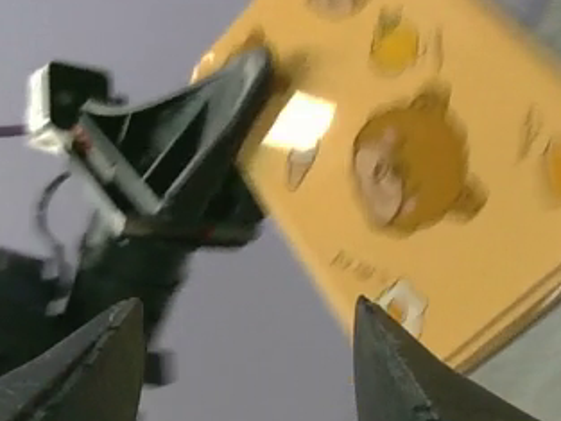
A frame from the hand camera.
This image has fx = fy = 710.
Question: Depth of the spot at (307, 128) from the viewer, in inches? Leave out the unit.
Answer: 11.4

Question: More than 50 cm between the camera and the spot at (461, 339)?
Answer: No

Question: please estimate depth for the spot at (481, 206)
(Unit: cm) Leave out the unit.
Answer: 23.9

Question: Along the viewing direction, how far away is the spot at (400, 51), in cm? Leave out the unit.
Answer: 27.2

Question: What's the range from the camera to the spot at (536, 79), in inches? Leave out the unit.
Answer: 9.4

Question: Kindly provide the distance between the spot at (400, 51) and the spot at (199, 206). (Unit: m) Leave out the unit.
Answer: 0.110

